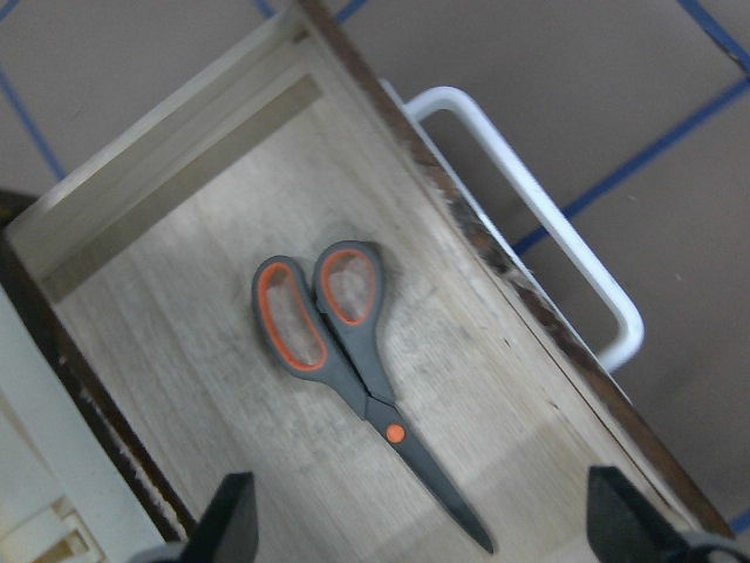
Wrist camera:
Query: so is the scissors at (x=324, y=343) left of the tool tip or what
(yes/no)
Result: yes
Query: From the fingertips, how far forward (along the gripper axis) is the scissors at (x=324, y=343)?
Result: 139 mm
